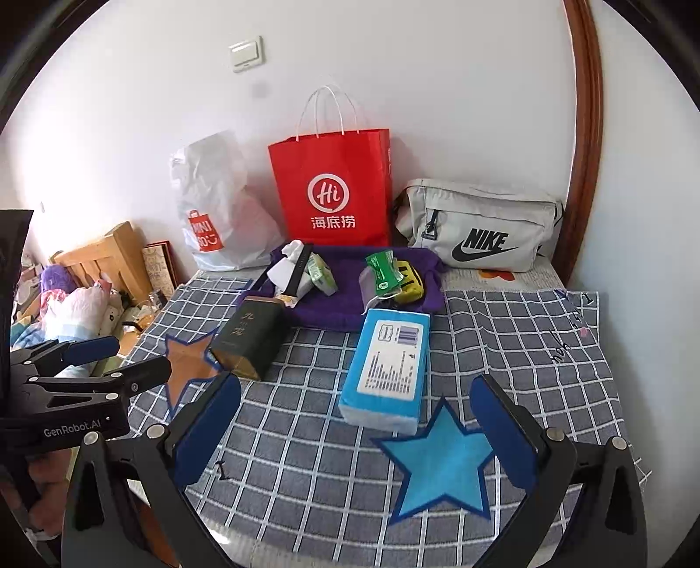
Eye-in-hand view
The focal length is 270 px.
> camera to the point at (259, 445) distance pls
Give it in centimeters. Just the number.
29.0
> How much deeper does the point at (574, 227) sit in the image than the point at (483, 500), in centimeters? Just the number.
30.9
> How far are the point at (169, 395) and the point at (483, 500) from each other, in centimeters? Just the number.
47.1
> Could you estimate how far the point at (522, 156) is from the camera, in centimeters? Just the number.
48.4
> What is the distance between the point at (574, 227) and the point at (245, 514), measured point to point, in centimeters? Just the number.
87.9
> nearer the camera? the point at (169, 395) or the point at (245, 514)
point at (245, 514)
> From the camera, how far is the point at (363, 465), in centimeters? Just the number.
26.6
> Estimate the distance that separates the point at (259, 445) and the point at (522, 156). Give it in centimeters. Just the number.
75.9
